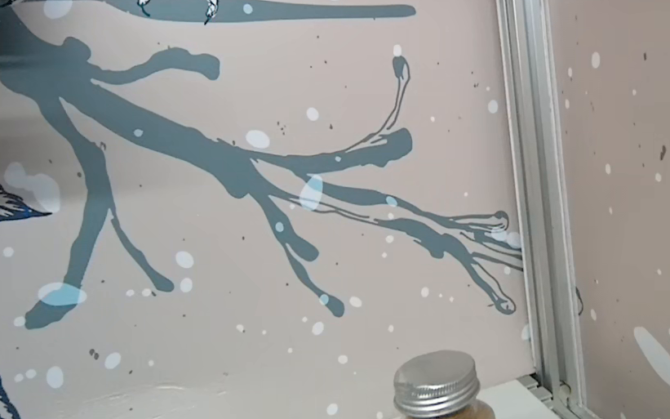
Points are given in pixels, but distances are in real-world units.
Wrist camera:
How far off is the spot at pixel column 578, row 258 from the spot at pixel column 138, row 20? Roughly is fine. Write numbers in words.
forty-five centimetres

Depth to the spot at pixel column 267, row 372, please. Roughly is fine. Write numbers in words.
fifty-eight centimetres

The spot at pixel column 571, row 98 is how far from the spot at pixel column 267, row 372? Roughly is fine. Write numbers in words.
thirty-nine centimetres

